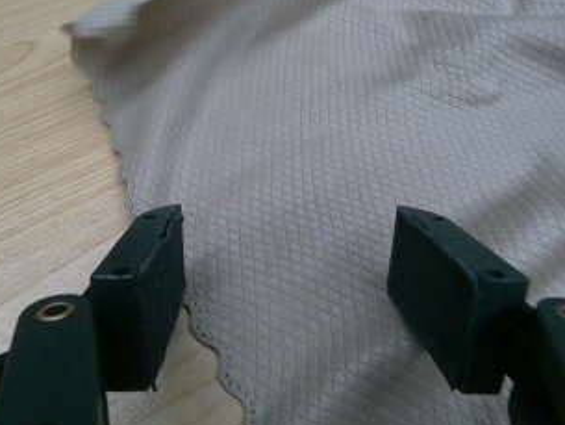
I'd like the distance from the camera to the cloth @ (375, 110). Round it.
14 cm
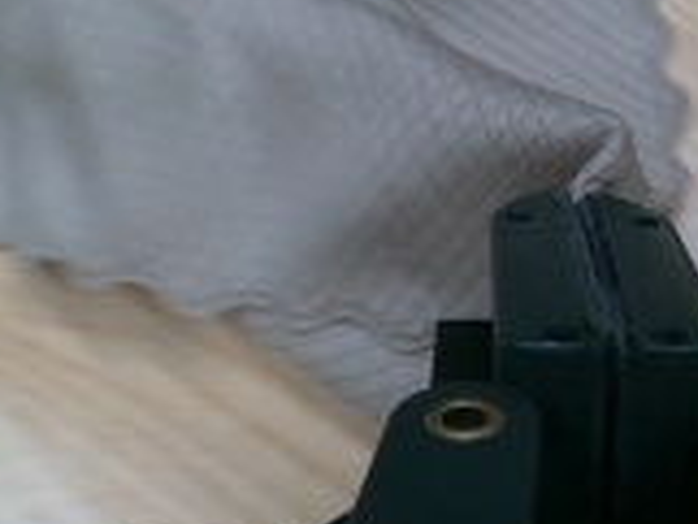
I'd like the distance from the camera to the surface at (544, 10). Round it.
15 cm
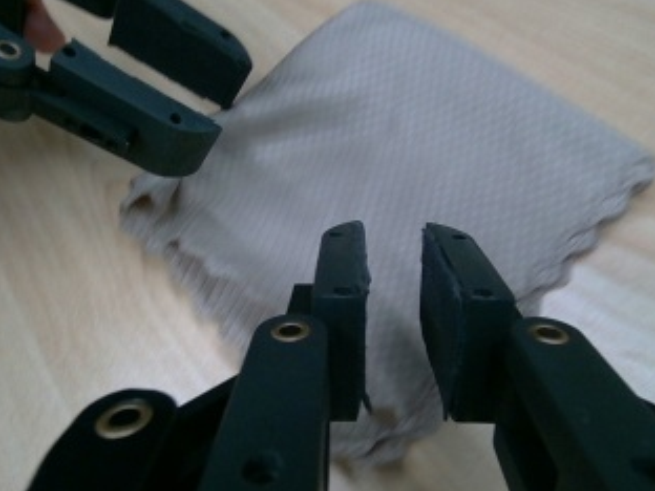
I'd like the distance from the camera to the cloth @ (416, 143). Round it.
16 cm
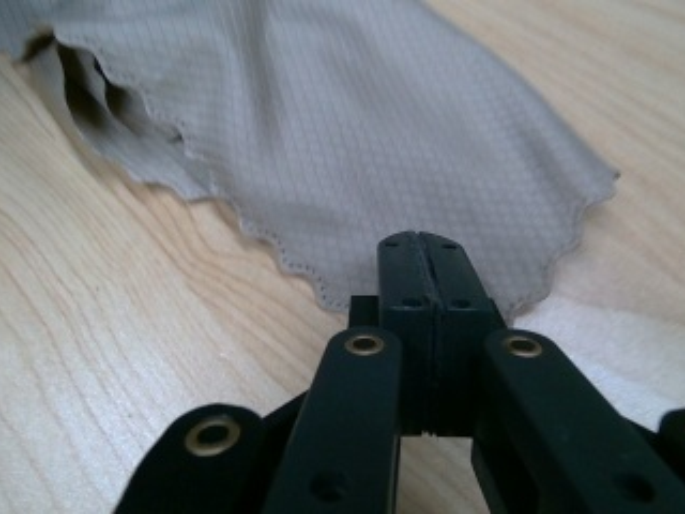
I'd like the distance from the camera to the surface at (227, 313). Round it.
12 cm
